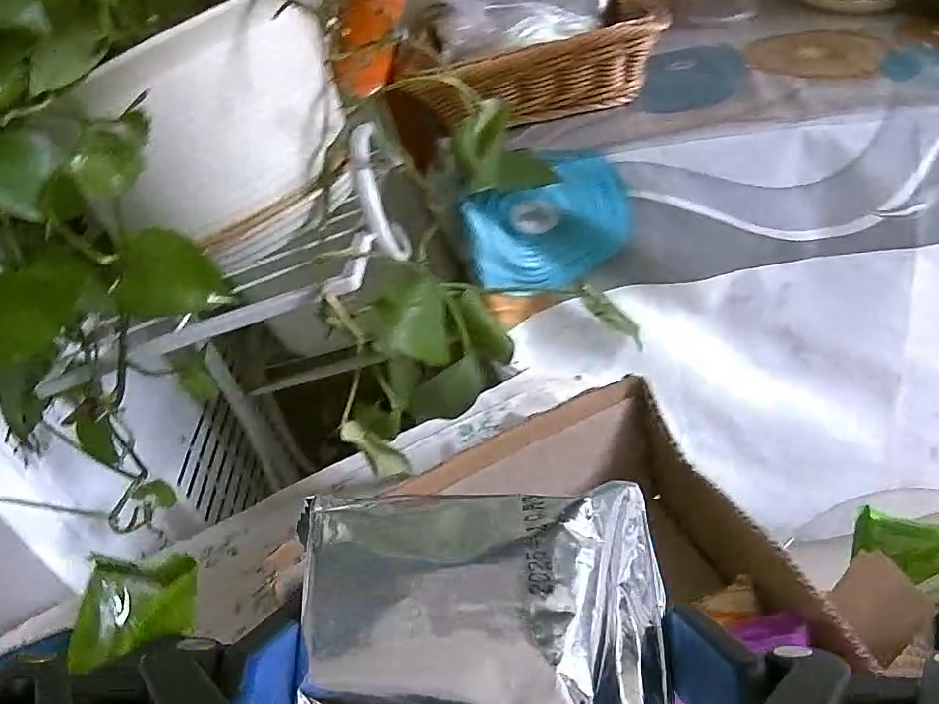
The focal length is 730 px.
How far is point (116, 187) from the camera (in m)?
0.293
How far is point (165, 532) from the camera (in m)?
0.600
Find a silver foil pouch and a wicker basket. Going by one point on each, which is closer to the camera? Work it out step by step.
Silver foil pouch: at (468, 632), depth ≈ 11.6 cm
Wicker basket: at (594, 69), depth ≈ 43.4 cm
Comparison: 11.6 < 43.4
Closer to the camera: silver foil pouch
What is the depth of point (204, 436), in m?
0.696
